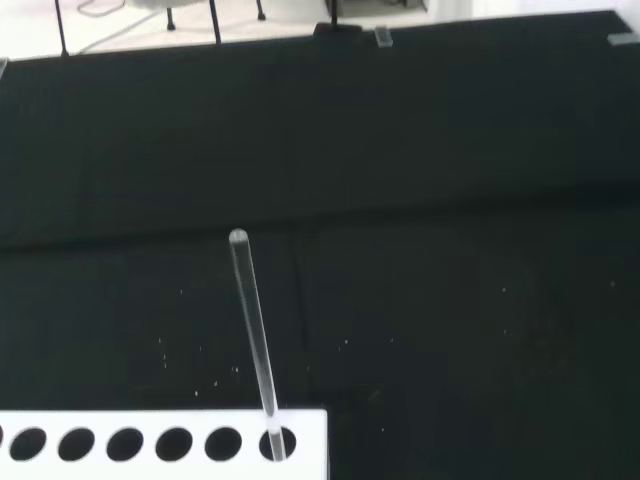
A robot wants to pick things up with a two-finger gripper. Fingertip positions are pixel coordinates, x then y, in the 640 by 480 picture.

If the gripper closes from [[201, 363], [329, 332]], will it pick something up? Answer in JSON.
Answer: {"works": false, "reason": "misses"}

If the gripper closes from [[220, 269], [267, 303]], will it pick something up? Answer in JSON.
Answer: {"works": true}

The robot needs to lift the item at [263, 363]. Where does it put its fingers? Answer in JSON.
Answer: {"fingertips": [[217, 299], [282, 283]]}

